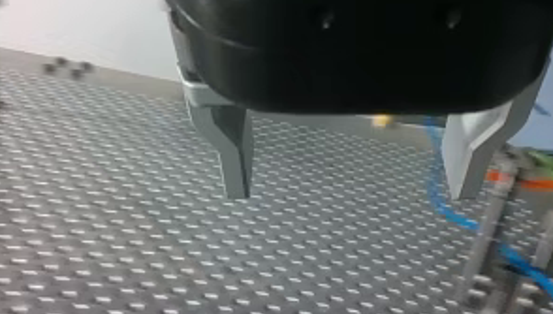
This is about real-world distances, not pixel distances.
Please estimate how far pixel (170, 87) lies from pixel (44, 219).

29.6 cm.

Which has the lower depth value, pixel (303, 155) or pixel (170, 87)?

Pixel (303, 155).

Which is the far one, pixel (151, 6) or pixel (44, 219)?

Pixel (151, 6).

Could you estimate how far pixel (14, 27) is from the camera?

117.4 cm.

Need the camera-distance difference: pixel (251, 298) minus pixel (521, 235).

-12.1 cm.

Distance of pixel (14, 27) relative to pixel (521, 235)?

105.7 cm.

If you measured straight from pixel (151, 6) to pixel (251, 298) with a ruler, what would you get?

87.0 cm.

